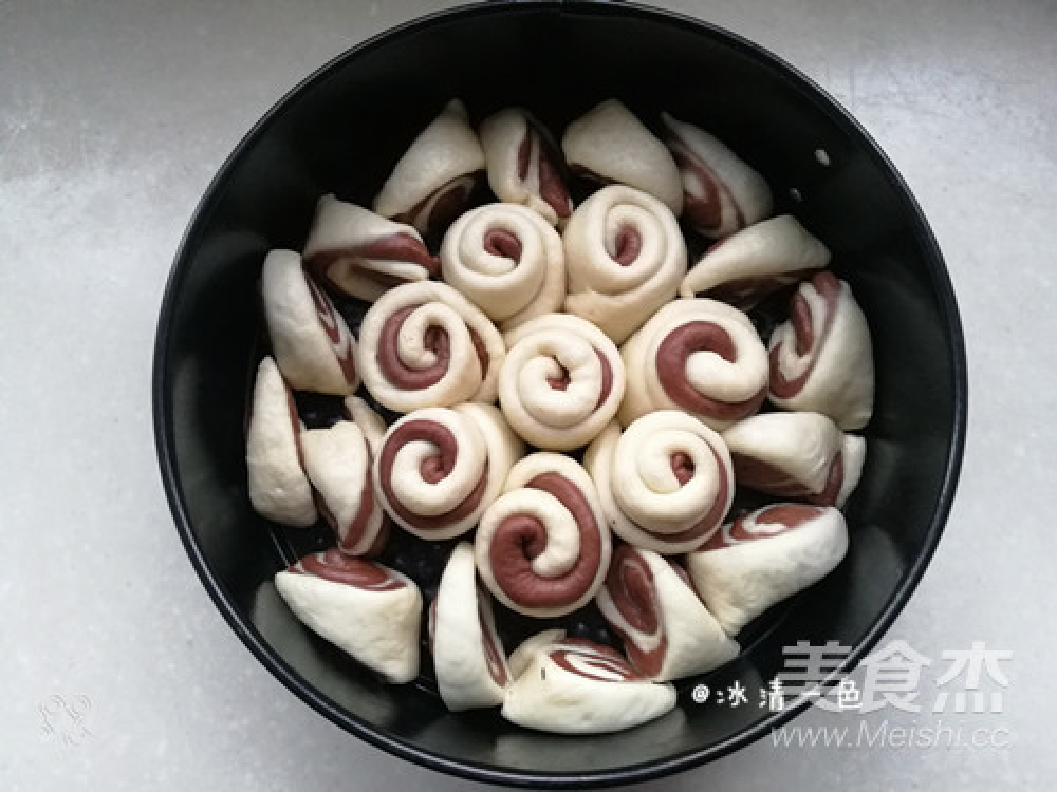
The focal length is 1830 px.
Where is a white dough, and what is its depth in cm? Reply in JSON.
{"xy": [277, 453], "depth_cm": 54.3}
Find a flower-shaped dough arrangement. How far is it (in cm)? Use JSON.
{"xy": [557, 410], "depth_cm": 53.3}
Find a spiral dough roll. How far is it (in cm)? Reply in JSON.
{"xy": [544, 537], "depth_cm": 53.1}
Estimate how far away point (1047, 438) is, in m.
0.580
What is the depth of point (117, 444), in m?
0.583
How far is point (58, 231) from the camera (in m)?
0.595
